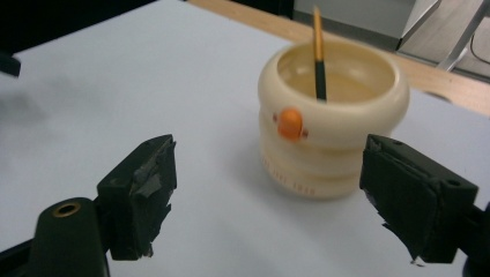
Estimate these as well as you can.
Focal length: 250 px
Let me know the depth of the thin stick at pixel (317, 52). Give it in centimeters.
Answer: 19.7cm
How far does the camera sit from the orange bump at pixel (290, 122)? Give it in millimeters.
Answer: 154mm
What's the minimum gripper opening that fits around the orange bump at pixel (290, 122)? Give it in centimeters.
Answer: 1.6cm
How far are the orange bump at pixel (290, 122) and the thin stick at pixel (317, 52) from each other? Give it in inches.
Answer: 3.0in
